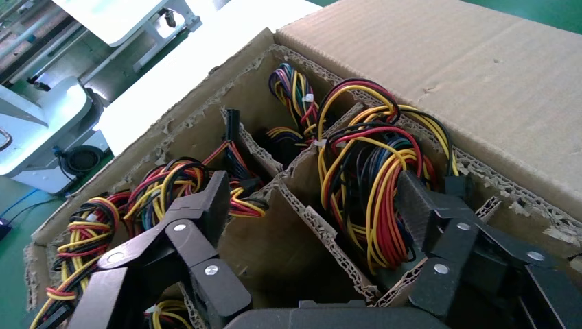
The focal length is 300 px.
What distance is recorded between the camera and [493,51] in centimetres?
18.1

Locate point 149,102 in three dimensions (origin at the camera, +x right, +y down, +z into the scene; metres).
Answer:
(-0.360, -0.163, 0.743)

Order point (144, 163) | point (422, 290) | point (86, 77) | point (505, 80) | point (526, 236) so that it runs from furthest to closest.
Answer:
point (86, 77) > point (144, 163) > point (505, 80) > point (526, 236) > point (422, 290)

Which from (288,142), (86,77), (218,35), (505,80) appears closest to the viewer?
(505,80)

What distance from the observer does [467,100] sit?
162 millimetres

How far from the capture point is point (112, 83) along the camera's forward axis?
2109 mm

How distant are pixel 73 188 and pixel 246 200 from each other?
199.3 cm

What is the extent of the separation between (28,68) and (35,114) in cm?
52.8

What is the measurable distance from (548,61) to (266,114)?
0.666 feet

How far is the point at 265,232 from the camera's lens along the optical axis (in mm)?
207

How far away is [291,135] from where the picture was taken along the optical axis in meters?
0.281

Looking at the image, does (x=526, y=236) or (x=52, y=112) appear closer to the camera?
(x=526, y=236)

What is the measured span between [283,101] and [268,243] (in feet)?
0.419

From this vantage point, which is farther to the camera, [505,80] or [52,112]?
[52,112]

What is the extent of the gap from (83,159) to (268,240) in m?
1.842

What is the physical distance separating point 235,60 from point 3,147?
1.828m

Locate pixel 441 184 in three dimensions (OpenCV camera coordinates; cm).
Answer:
(7.9, 0.9, 16.0)

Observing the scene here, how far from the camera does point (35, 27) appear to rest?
69.97 inches

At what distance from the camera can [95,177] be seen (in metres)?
0.231

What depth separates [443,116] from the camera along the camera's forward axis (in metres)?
0.159

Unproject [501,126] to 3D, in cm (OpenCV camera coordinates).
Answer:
(10.4, -2.1, 14.8)

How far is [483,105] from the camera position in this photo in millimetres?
158

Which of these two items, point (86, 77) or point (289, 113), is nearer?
point (289, 113)
